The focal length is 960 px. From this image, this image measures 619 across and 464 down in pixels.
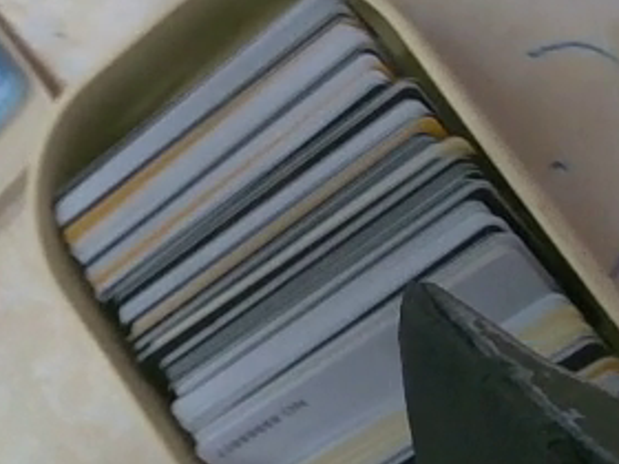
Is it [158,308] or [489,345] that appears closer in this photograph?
[489,345]

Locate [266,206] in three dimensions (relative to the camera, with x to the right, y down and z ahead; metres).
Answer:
(-0.010, -0.006, 0.212)

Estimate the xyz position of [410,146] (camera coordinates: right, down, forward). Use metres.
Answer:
(0.021, -0.018, 0.203)

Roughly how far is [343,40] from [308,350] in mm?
68

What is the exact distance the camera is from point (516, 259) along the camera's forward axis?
0.202 m

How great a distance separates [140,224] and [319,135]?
4.7 cm

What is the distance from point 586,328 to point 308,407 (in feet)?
0.204

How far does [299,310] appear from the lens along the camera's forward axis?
21.2 cm

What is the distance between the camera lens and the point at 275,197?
21.1cm

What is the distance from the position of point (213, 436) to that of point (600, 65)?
0.125m

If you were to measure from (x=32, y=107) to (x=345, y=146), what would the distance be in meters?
0.105

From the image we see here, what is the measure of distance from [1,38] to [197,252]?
101 millimetres

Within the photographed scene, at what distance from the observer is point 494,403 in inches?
4.16

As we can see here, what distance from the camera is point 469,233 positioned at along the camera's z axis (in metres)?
0.201

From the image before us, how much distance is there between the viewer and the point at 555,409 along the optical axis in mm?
98

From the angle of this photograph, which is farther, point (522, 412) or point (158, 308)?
point (158, 308)

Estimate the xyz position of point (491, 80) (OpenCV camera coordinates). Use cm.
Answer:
(4.4, -3.7, 23.6)

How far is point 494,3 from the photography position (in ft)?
0.768

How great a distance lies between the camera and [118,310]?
0.224 meters

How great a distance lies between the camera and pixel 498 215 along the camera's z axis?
0.669 ft
